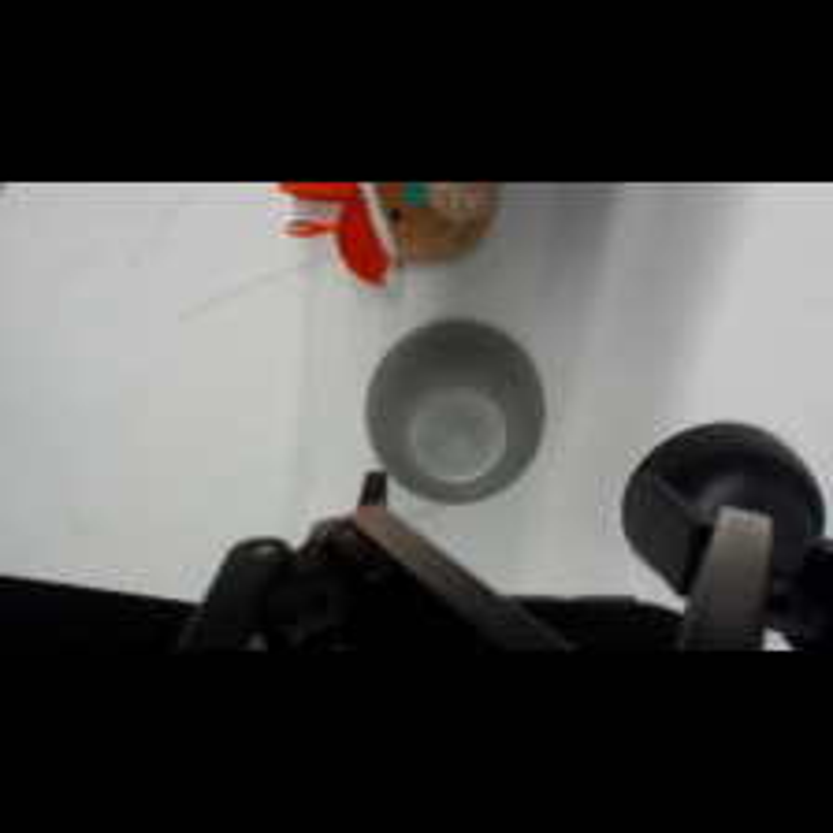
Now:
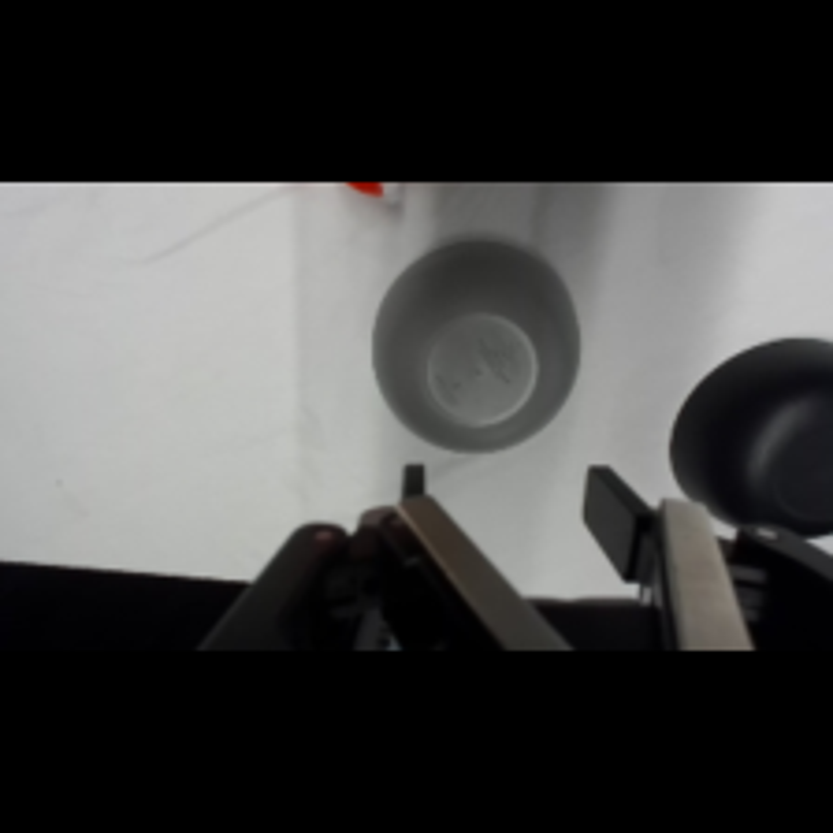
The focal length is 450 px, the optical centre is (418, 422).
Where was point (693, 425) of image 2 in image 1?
[641, 493]
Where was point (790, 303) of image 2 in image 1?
[724, 394]
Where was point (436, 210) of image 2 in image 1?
[430, 295]
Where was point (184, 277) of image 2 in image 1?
[205, 332]
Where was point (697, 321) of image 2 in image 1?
[646, 404]
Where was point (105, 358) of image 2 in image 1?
[126, 397]
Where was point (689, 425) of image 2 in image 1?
[638, 492]
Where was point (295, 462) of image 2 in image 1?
[287, 501]
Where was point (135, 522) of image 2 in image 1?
[133, 546]
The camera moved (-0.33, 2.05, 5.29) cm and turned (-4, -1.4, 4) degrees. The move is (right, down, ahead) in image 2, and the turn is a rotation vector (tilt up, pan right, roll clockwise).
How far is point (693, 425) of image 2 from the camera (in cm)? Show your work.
In image 1: (641, 493)
Lens distortion: small
Corrected for the turn = (641, 493) rotated by (4, 1.4, -4) degrees = (657, 446)
Shift in x = 657 - 693 = -36 px
Pixels from centre = 657 - 418 = 239 px
Depth = (focal length * move right - pixels from centre * move ahead) / shift = (450 * (-0.33) - 239 * 5.29) / (-36) = (-148.5 - 1264.31) / (-36) = -1412.81 / (-36) = 39.2 cm
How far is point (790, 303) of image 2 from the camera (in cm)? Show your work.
In image 1: (724, 394)
Lens distortion: small
Corrected for the turn = (724, 394) rotated by (4, 1.4, -4) degrees = (739, 339)
Shift in x = 739 - 790 = -51 px
Pixels from centre = 739 - 418 = 321 px
Depth = (focal length * move right - pixels from centre * move ahead) / shift = (450 * (-0.33) - 321 * 5.29) / (-51) = (-148.5 - 1698.09) / (-51) = -1846.59 / (-51) = 36.2 cm
